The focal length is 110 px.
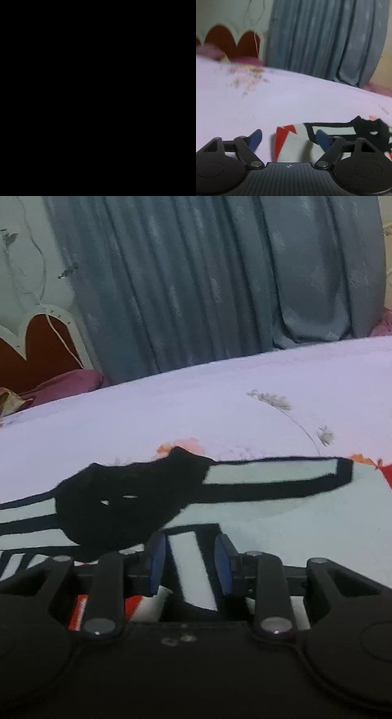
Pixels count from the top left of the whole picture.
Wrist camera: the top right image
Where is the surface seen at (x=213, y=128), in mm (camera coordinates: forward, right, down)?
(151, -135, 50)

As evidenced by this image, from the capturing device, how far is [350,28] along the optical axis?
1082 mm

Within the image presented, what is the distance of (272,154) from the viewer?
0.141 meters

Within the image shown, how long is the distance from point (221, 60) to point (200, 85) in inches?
41.82

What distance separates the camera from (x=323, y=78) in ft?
4.847

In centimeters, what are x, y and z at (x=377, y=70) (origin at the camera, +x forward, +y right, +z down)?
(135.2, 128.5, -44.6)

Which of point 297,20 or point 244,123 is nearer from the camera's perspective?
point 244,123

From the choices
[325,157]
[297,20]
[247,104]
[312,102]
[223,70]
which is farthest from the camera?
[297,20]

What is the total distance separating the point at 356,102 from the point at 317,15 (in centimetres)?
121.9

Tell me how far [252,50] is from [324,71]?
973 millimetres

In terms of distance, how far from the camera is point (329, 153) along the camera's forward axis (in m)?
0.072

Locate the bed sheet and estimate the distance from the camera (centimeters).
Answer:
(274,102), 24.8 centimeters

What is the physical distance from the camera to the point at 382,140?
0.202m

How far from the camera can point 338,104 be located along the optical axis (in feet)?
0.978

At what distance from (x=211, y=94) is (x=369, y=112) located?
44.7 cm

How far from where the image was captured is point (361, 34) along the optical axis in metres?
1.088

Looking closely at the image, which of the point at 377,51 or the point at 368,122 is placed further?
the point at 377,51

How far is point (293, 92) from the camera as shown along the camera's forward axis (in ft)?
0.990
